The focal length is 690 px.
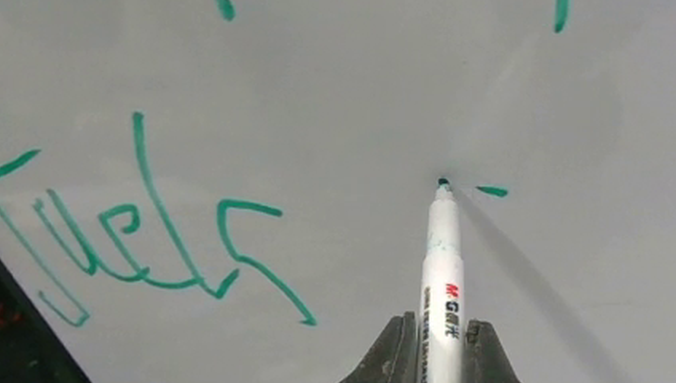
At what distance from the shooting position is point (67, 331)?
0.997 ft

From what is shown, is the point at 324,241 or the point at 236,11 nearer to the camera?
the point at 236,11

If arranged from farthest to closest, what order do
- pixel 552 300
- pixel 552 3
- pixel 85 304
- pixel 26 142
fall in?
pixel 85 304 → pixel 26 142 → pixel 552 300 → pixel 552 3

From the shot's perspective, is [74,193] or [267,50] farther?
[74,193]

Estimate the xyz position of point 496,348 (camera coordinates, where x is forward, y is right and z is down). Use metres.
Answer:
(0.120, 0.028, 0.028)

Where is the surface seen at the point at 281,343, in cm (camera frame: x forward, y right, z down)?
(26.2, -2.0, 5.7)

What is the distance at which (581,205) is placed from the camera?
17.7 cm

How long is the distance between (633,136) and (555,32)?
33 millimetres

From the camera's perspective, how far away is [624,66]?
150 millimetres

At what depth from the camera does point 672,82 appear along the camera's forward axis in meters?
0.148

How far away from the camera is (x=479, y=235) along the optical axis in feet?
0.643

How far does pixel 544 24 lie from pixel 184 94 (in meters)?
0.100

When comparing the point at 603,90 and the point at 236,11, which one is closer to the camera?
the point at 603,90

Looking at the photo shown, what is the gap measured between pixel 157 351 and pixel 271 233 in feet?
0.324

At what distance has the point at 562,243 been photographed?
18.8cm

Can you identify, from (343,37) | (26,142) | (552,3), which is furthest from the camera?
(26,142)

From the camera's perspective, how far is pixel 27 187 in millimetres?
250

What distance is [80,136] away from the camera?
225mm

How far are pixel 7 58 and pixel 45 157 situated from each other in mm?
35

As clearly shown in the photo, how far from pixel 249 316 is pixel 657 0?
0.176 meters

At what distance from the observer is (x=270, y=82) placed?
187 millimetres

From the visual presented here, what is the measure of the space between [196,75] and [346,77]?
4.2 cm

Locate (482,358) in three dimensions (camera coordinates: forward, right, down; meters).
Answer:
(0.115, 0.025, 0.028)
